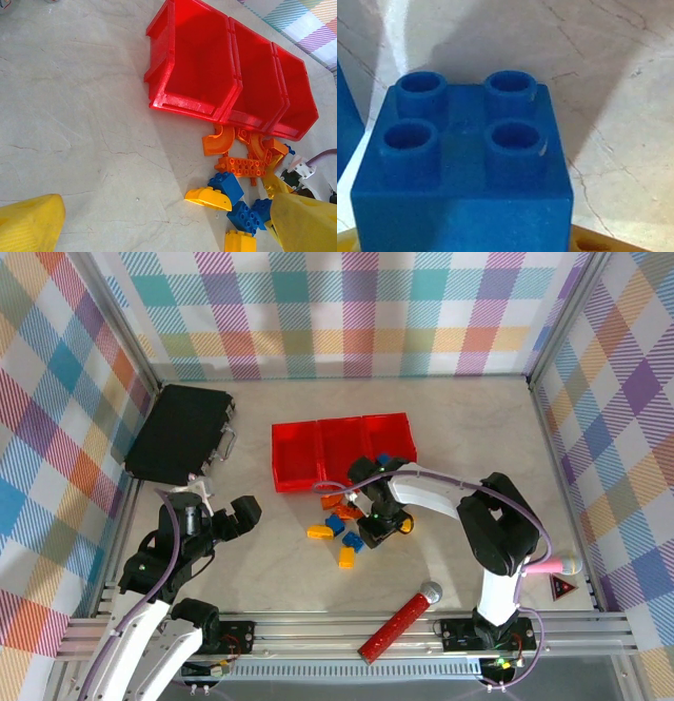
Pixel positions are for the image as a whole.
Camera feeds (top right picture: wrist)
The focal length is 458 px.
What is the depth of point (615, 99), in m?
0.09
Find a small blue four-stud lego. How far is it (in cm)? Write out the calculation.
Location: (464, 193)
Edges: (353, 212), (572, 212)
Apparent span = 572 - 353 = 219 px
True span ≈ 3.2 cm
Distance = focal length × true span / apparent span = 458 × 3.2 / 219 = 6.7 cm
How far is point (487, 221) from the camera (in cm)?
6.7
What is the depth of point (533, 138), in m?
0.07
